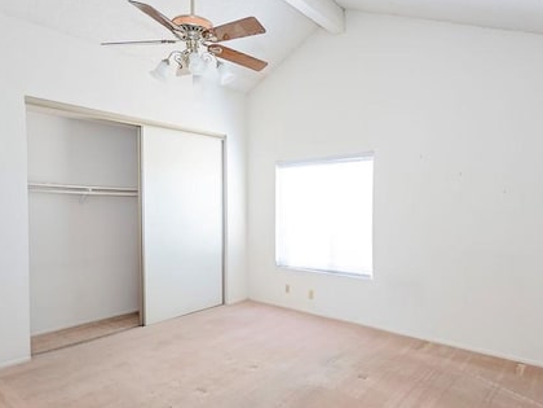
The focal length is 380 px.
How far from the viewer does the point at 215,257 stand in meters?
5.06

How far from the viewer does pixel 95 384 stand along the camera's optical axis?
2896mm

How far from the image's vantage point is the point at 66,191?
4254 millimetres

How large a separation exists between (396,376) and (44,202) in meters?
3.87

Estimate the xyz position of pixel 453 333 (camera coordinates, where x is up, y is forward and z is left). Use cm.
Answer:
(-124, 354, -174)

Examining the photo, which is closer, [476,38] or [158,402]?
[158,402]

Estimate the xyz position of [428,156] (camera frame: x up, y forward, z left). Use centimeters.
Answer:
(47, 369, -155)

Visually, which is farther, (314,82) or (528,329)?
(314,82)

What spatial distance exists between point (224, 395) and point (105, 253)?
105 inches

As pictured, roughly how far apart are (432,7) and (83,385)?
4144 mm

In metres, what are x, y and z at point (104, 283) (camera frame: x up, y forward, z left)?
(-0.95, 4.62, 2.00)

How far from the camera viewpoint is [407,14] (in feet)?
12.1

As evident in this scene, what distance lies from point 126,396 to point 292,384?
1.19 meters

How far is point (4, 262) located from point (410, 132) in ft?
12.7

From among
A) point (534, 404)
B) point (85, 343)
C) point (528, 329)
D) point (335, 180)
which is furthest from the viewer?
point (335, 180)

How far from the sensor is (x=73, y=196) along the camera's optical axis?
14.3ft

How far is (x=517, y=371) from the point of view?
9.80 feet

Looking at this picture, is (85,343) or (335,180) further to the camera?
(335,180)

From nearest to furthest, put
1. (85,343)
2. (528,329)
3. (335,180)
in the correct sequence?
(528,329) → (85,343) → (335,180)

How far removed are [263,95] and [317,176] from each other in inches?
55.7

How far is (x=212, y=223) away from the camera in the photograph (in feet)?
16.5

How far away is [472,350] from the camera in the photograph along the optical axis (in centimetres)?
341

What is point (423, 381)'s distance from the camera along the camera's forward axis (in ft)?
9.32
